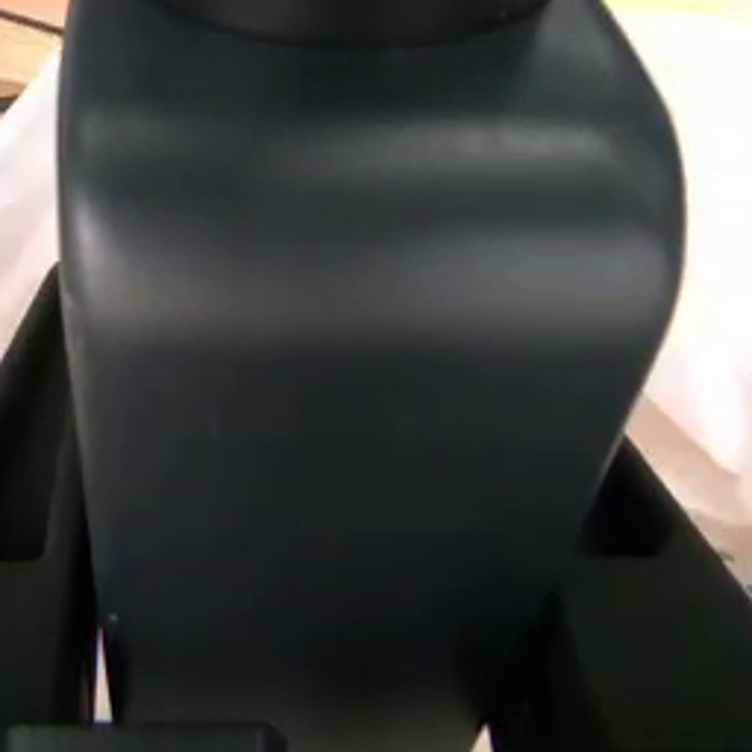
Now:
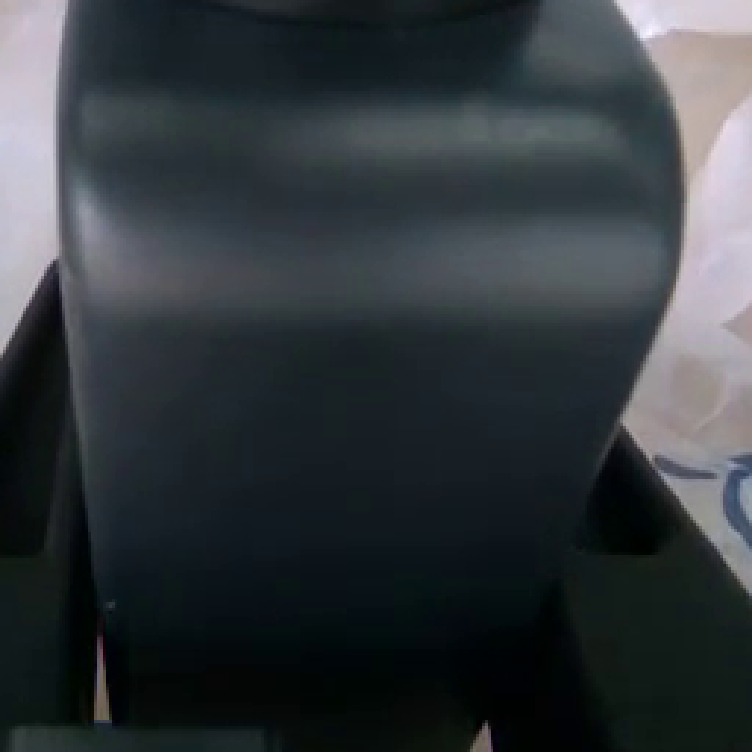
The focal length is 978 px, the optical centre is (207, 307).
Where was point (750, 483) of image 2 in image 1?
hidden
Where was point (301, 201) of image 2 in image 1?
on the gripper
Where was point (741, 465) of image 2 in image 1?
hidden
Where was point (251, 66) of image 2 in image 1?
on the gripper
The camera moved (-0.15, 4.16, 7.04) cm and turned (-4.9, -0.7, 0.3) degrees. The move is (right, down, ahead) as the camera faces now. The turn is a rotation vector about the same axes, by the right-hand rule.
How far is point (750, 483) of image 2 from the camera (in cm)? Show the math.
Match in image 1: hidden, so can't triangulate
Depth by eye ≈ 17.1 cm
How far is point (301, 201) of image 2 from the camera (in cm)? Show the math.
Match in image 1: it moves with the camera, so can't triangulate
Depth by eye ≈ 5.3 cm
